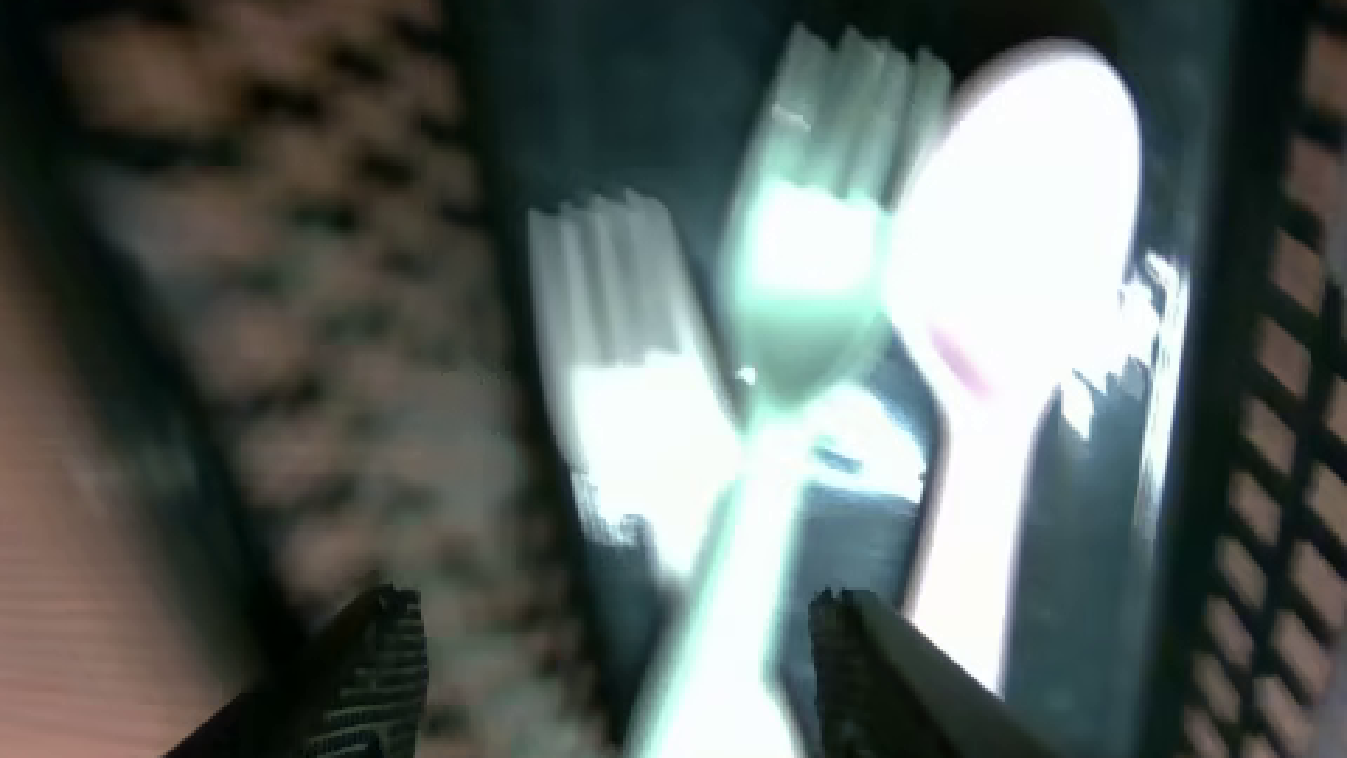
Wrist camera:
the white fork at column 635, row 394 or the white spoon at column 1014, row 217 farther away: the white fork
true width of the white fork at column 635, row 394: 3.1 cm
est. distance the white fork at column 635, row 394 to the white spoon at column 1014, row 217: 6.8 cm
